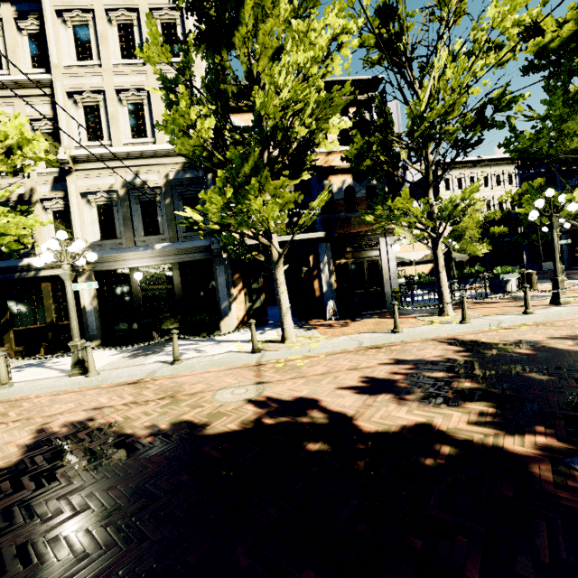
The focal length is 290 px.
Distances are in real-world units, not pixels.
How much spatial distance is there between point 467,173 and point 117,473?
41759 millimetres

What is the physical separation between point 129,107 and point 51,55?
10.2 feet

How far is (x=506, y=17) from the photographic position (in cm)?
715

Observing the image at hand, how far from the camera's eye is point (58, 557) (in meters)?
2.23

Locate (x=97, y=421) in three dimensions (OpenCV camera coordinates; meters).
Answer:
(-3.11, 2.15, 4.71)

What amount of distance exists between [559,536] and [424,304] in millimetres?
11744

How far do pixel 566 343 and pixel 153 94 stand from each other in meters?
14.7

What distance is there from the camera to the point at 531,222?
25.7 meters

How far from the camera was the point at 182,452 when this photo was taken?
11.4ft

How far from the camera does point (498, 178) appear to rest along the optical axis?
34.9 meters

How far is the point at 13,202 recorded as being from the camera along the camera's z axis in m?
10.9

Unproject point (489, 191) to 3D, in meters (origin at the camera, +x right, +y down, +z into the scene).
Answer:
(24.10, -11.64, 34.66)

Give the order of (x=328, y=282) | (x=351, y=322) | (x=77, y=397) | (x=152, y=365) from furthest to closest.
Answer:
(x=328, y=282) > (x=351, y=322) > (x=152, y=365) > (x=77, y=397)

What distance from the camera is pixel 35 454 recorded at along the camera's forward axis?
3.86 meters

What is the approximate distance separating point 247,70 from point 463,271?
24466 mm

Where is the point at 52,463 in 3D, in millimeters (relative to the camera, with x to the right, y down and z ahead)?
(-2924, 2164, 3578)

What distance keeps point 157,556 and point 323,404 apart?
2692 millimetres

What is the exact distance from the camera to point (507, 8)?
23.2 ft

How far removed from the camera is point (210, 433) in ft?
12.7

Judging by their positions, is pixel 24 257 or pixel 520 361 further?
pixel 24 257

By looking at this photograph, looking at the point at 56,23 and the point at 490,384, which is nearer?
the point at 490,384

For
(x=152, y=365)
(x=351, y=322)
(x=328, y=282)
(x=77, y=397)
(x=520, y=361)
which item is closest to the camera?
(x=520, y=361)

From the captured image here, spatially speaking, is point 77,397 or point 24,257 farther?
point 24,257
